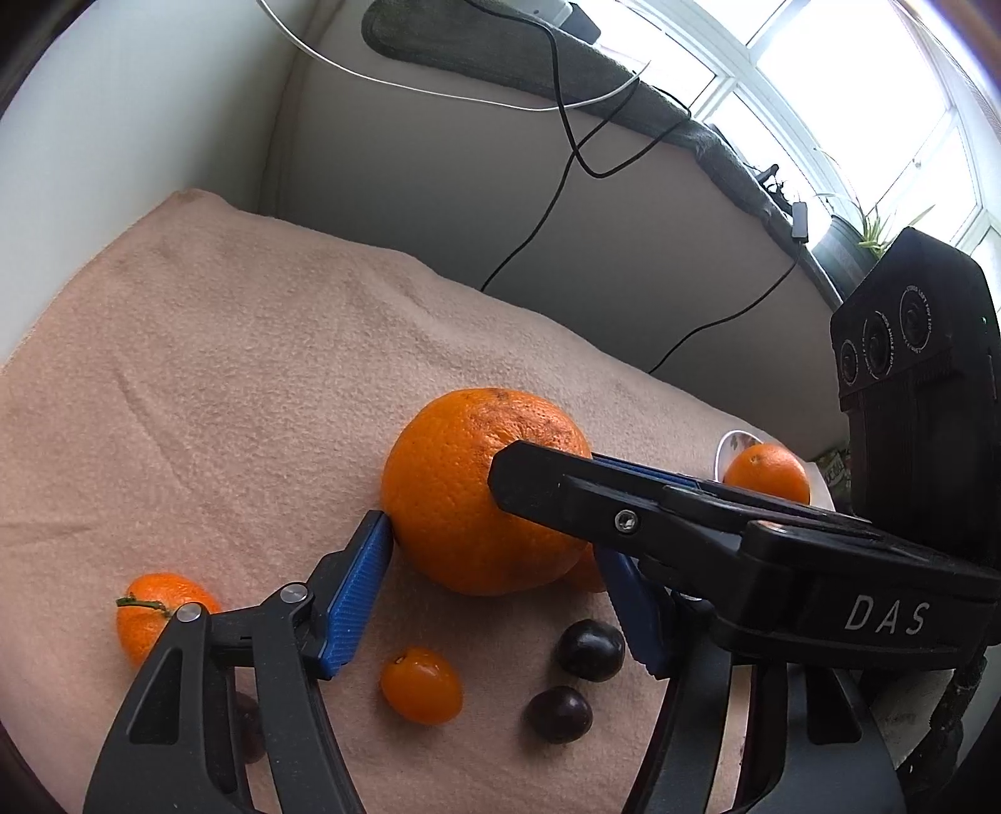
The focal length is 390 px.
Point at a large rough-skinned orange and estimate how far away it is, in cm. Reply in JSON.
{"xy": [450, 526], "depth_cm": 10.2}
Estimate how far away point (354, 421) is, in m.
0.148
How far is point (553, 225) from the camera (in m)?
0.324
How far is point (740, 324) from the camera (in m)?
0.407
